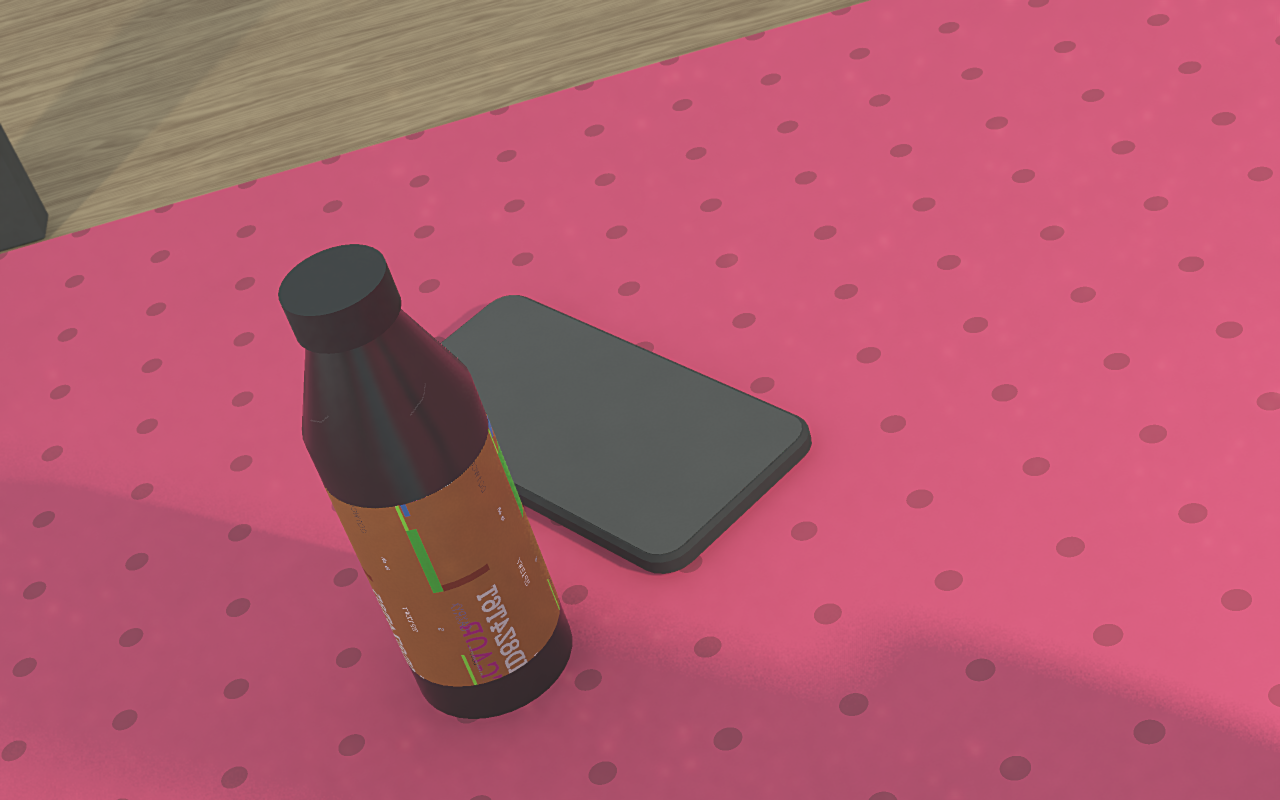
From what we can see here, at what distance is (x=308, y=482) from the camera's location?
2.457 feet

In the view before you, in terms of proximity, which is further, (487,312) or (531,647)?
(487,312)

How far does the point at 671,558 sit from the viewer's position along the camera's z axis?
0.67m

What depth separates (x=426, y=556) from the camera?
0.60 metres

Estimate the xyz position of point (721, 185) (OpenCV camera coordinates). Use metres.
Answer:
(0.031, -0.082, 0.822)

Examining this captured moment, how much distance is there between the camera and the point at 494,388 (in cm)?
74.9

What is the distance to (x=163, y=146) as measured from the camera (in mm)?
2332

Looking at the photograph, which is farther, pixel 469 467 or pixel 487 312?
pixel 487 312

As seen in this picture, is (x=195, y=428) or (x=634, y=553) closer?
(x=634, y=553)

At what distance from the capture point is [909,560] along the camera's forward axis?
649mm

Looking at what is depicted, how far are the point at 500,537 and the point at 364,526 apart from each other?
0.129ft

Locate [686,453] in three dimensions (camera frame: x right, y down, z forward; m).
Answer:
(0.015, 0.017, 0.698)

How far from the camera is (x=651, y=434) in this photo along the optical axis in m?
0.71

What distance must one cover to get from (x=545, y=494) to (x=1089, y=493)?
6.85 inches

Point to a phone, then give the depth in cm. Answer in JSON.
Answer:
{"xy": [621, 433], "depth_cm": 71.4}

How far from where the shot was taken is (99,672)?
70.2cm

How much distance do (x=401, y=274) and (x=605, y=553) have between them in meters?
0.19

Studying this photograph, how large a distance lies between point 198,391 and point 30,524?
80mm
